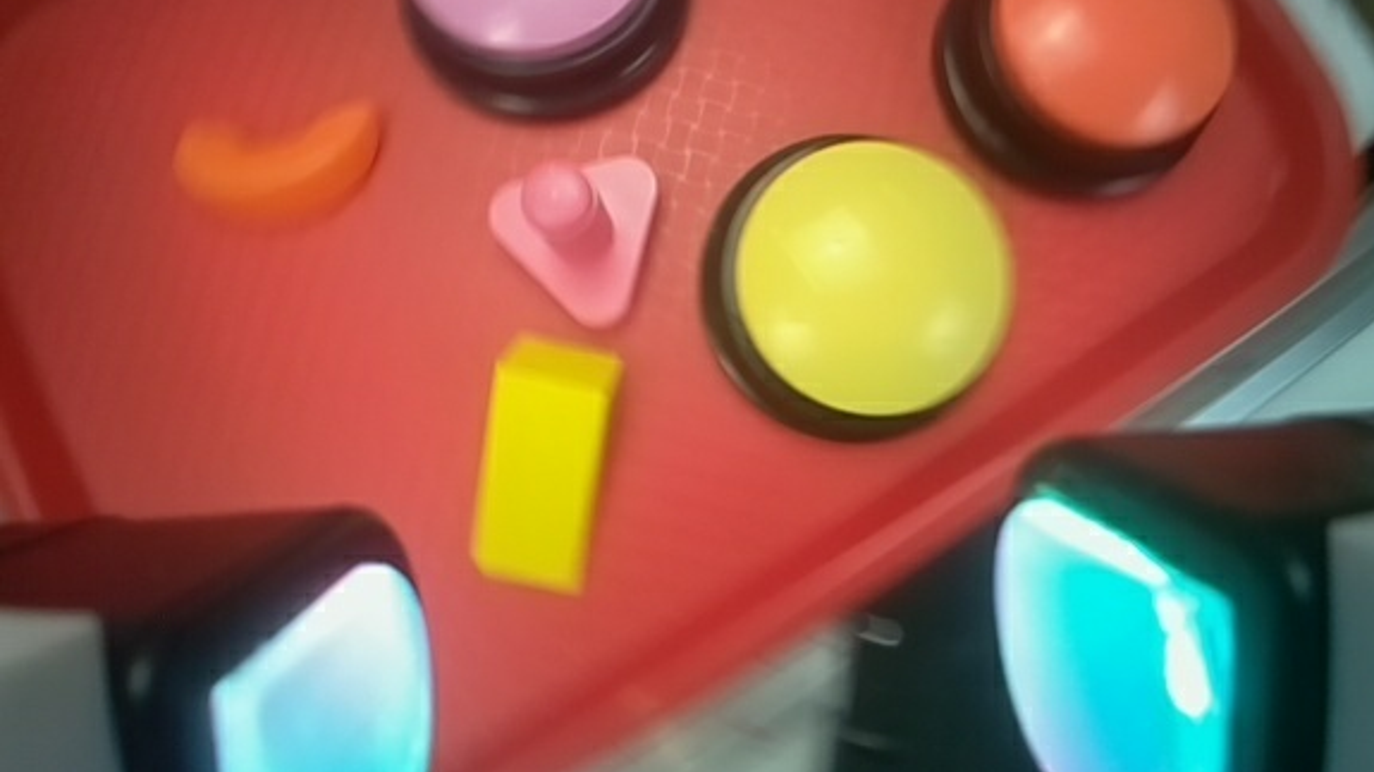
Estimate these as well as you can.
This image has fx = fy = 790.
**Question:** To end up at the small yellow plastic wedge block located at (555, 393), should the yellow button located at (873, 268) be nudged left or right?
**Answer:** left

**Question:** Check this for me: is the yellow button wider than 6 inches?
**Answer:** no

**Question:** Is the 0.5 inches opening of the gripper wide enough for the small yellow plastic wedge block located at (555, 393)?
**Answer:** no

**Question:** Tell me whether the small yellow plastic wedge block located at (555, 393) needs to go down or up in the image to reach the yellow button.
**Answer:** up

